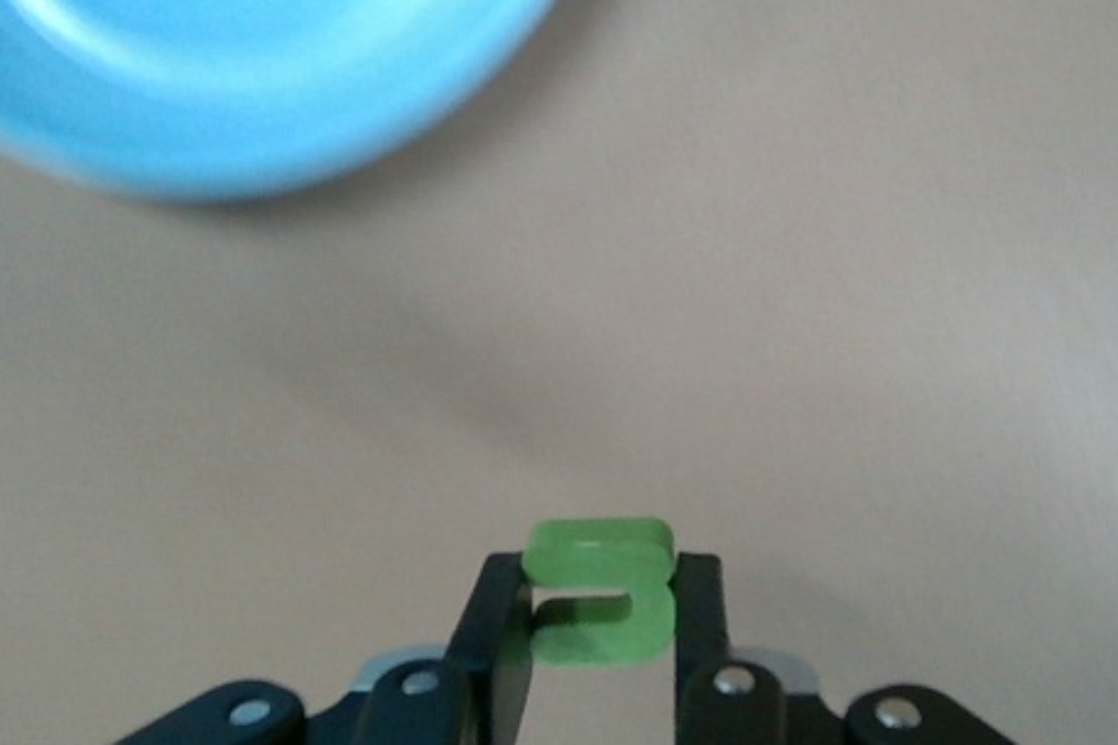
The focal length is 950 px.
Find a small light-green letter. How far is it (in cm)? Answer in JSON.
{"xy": [601, 586], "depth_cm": 14.9}
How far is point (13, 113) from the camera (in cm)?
21.1
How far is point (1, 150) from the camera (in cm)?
23.7
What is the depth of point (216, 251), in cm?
23.7
